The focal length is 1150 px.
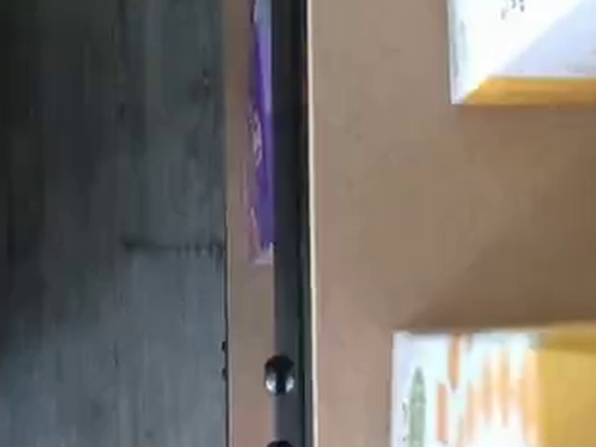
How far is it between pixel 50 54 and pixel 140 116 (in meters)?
0.088

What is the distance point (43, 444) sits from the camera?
0.926 meters

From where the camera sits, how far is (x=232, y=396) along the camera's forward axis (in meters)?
0.883

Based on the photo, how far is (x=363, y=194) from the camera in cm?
23.5

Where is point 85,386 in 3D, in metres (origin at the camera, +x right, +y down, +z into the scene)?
(-0.169, 0.130, 0.933)

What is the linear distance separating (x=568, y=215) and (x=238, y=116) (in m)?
0.664

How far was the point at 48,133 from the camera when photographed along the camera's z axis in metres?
0.951

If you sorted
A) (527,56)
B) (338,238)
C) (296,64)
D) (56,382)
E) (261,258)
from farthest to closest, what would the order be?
(56,382) → (261,258) → (296,64) → (338,238) → (527,56)

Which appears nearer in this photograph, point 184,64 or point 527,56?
point 527,56

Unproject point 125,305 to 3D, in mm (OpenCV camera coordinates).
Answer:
(-139, 66, 942)

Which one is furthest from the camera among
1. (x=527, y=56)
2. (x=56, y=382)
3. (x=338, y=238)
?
(x=56, y=382)

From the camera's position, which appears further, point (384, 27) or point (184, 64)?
point (184, 64)

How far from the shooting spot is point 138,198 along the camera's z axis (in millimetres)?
952

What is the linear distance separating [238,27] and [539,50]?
73.0 centimetres

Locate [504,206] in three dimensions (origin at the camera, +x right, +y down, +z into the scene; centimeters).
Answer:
(4.3, -0.4, 23.8)

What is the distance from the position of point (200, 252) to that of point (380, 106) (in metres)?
0.723

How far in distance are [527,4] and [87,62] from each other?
81.3 centimetres

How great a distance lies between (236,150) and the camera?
34.82 inches

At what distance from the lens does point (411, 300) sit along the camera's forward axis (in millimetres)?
234

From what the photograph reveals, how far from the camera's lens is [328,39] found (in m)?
0.238

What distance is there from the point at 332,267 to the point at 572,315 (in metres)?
0.051

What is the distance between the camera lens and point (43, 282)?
938mm

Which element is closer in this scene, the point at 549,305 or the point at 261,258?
the point at 549,305
